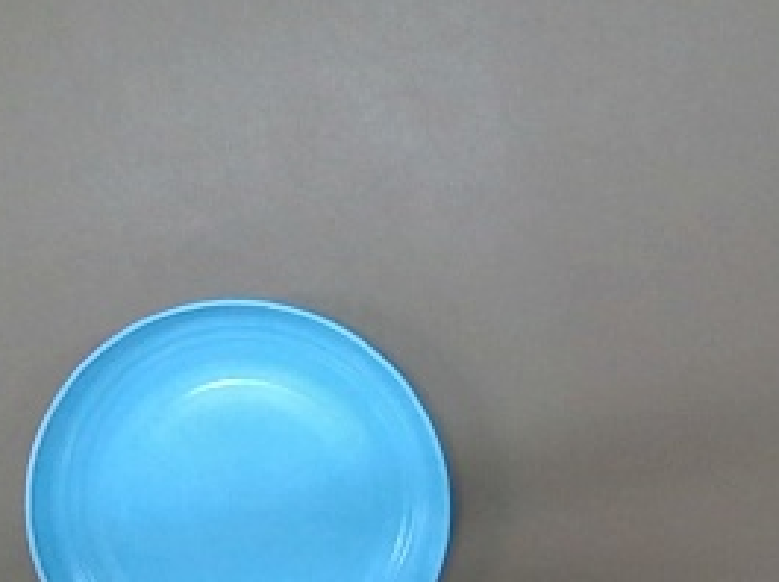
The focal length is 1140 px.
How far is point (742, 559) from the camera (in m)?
0.564
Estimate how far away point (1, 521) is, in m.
0.555
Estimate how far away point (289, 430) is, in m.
0.545
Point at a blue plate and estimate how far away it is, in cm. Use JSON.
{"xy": [239, 504], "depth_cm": 54.9}
